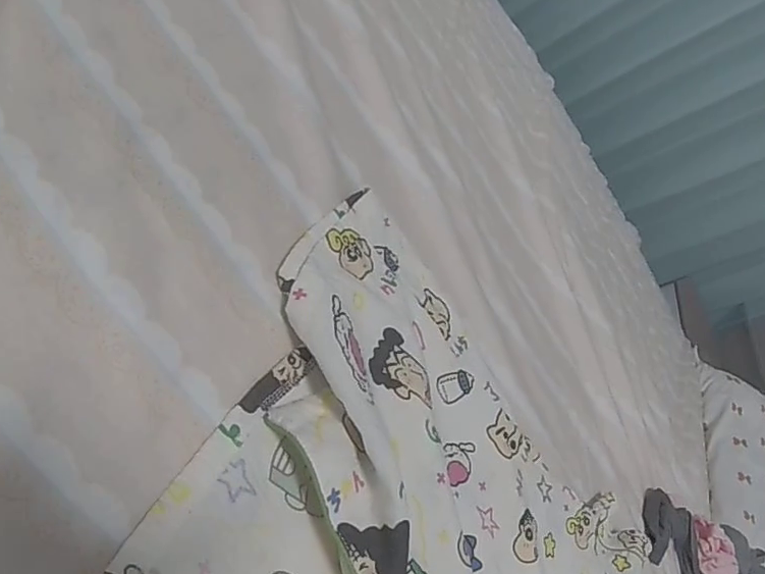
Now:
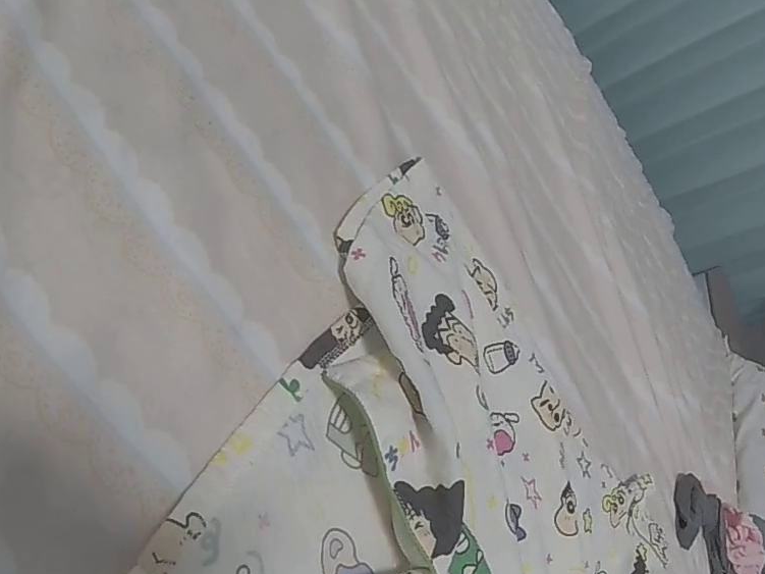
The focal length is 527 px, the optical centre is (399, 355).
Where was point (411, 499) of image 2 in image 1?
[354, 540]
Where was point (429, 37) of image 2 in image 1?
[381, 63]
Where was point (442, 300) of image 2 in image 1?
[390, 334]
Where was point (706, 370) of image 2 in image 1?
[675, 382]
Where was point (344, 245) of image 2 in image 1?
[286, 284]
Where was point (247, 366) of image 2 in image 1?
[185, 414]
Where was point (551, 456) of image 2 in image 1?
[508, 484]
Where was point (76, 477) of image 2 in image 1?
[14, 533]
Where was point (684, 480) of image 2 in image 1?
[652, 495]
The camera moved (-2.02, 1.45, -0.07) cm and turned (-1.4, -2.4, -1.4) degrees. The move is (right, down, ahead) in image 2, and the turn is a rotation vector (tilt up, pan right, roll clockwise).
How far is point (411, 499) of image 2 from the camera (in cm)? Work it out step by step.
Same point in image 1: (354, 540)
Lens distortion: small
Without the rotation = (354, 540) rotated by (1.4, 2.4, 1.4) degrees = (372, 524)
Disparity in x = 372 - 411 = -39 px
Pixels from centre = 372 - 399 = -27 px
Depth = (focal length * move right - pixels from centre * move ahead) / disparity = (527 * (-2.02) - (-27) * (-0.07)) / (-39) = (-1064.54 - 1.89) / (-39) = -1066.43 / (-39) = 27.3 cm
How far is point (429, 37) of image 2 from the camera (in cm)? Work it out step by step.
Same point in image 1: (381, 63)
Lens distortion: too large to triangulate
Depth by eye ≈ 48.1 cm
